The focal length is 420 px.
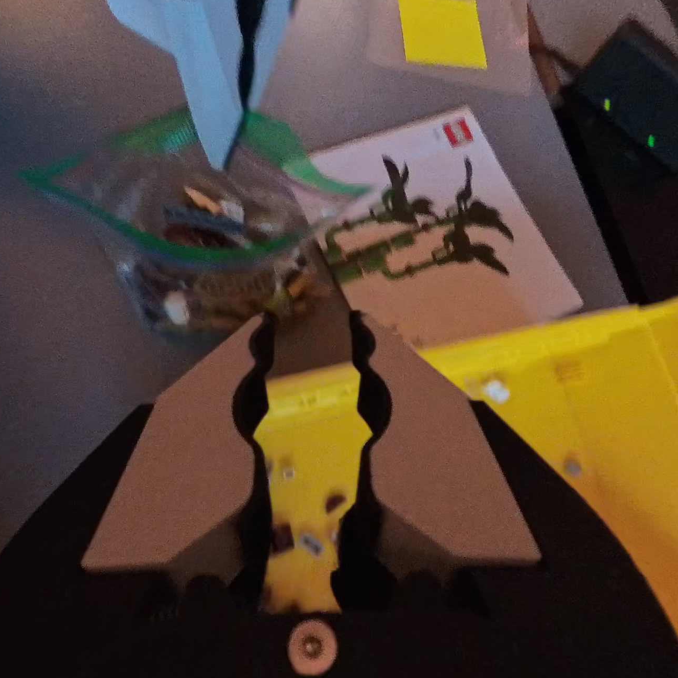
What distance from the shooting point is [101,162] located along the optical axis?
172mm

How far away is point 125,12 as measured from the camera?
0.533 feet

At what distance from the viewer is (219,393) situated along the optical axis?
0.313 ft

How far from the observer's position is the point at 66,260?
0.278 metres

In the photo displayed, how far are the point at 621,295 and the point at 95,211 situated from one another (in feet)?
1.249

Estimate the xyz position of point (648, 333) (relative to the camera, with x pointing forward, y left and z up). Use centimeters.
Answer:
(26.0, -18.2, 0.2)

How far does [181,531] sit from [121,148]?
0.544ft

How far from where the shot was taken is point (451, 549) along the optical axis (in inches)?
2.53

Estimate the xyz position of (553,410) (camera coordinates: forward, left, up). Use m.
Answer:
(0.318, -0.157, -0.054)

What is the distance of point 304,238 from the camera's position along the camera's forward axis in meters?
0.186

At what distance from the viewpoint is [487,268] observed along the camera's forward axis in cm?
34.0

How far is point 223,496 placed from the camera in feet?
0.233

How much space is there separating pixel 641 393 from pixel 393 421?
0.825 feet

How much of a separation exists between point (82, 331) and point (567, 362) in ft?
1.109

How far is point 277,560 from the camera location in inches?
9.96

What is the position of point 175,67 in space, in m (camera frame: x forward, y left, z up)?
(0.335, 0.130, 0.212)
